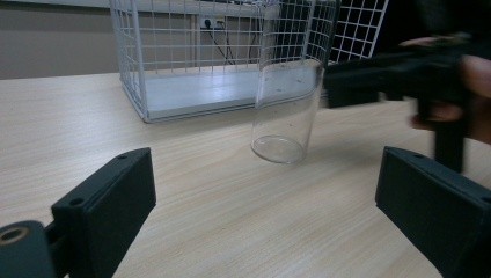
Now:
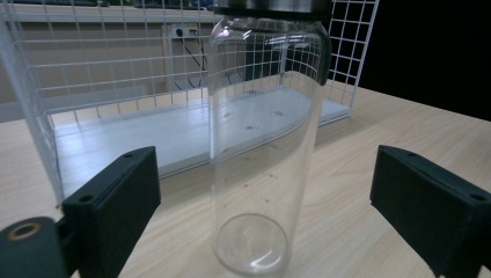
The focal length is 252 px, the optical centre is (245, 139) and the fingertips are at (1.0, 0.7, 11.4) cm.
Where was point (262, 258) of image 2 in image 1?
[286, 156]
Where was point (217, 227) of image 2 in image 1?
[253, 139]
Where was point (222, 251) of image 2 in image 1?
[259, 150]
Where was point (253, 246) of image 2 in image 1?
[279, 150]
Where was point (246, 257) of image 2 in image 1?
[275, 154]
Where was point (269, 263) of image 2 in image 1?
[290, 158]
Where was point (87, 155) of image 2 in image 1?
[153, 93]
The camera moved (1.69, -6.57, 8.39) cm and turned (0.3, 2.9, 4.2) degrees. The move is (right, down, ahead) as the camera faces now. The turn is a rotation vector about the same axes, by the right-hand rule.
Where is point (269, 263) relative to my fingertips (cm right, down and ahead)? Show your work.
Match in image 1: (290, 158)
Lens distortion: small
Without the rotation = (290, 158) rotated by (-0.3, -2.9, -4.2) degrees = (278, 156)
Parallax in y = 156 - 263 = -107 px
Pixels from centre = 156 - 139 = 17 px
Depth = (focal length * move down - pixels from centre * move ahead) / parallax = (252 * (-6.57) - 17 * 8.39) / (-107) = (-1655.64 - 142.63) / (-107) = -1798.27 / (-107) = 16.8 cm
Right of the camera = (x - centre x) * depth / focal length = (269 - 245) * 16.8 / 252 = 1.6 cm
Down from the camera = (y - centre y) * depth / focal length = (263 - 139) * 16.8 / 252 = 8.3 cm
Offset = (right, down, depth) - fingertips = (1.6, 8.3, 16.8) - (1.0, 0.7, 11.4) = (0.6, 7.6, 5.4) cm
Would closing now pinch that exact spot? no
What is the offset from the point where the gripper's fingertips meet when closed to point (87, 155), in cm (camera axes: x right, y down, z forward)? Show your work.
Match in image 1: (153, 93)
Lens distortion: small
Without the rotation = (153, 93) rotated by (-0.3, -2.9, -4.2) degrees = (135, 101)
Parallax in y = 101 - 155 = -54 px
Pixels from centre = 101 - 139 = -38 px
Depth = (focal length * move down - pixels from centre * move ahead) / parallax = (252 * (-6.57) - (-38) * 8.39) / (-54) = (-1655.64 - (-318.82)) / (-54) = -1336.82 / (-54) = 24.8 cm
Right of the camera ~ -15.7 cm
Down from the camera ~ 1.7 cm
Offset = (right, down, depth) - fingertips = (-15.7, 1.7, 24.8) - (1.0, 0.7, 11.4) = (-16.7, 1.0, 13.4) cm
Would closing now pinch that exact spot? no
